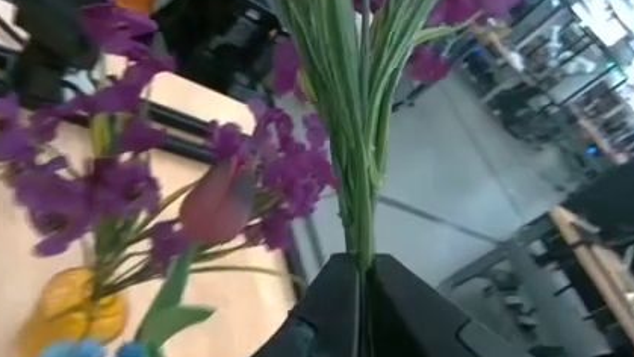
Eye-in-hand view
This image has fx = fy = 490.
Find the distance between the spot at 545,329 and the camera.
2.55 m.
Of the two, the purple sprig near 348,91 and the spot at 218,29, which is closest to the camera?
The purple sprig near 348,91.
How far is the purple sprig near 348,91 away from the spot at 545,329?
2.84 m.
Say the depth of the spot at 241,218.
0.25 m.
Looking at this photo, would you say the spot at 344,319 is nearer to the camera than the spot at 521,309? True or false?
True.
